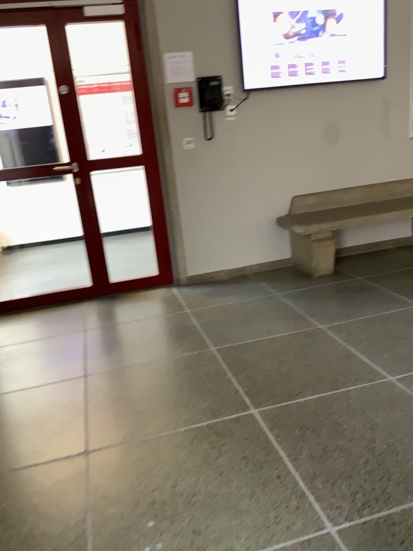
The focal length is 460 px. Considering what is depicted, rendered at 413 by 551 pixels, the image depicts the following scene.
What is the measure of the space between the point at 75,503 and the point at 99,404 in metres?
0.62

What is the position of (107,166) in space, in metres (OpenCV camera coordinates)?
(-0.77, -0.81, 3.60)

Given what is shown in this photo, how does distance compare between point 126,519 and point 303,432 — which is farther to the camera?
point 303,432

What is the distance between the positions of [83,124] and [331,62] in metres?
2.04

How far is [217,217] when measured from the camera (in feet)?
12.8

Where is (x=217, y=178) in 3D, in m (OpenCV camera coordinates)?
(0.10, -0.75, 3.81)

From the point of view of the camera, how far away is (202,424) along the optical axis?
1979 mm

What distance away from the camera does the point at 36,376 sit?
2.55 meters

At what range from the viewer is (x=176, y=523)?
4.85 ft

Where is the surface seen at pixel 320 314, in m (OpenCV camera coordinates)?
(0.75, 0.29, 3.01)

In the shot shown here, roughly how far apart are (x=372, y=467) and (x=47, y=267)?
2895 millimetres

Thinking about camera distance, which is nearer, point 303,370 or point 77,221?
point 303,370

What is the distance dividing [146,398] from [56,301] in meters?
1.81

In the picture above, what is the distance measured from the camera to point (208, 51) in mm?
3527

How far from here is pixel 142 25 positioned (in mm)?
3371

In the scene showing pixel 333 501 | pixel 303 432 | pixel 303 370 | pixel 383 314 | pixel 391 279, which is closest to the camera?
pixel 333 501

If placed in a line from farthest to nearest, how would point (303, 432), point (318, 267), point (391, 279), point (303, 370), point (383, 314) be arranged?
point (318, 267)
point (391, 279)
point (383, 314)
point (303, 370)
point (303, 432)

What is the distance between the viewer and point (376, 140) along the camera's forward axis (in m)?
4.06

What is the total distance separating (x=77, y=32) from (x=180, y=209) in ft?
4.87

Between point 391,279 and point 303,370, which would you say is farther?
point 391,279

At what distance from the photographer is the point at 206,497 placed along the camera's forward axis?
157 cm

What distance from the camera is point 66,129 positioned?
345 cm

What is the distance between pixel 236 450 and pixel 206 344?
0.97 metres
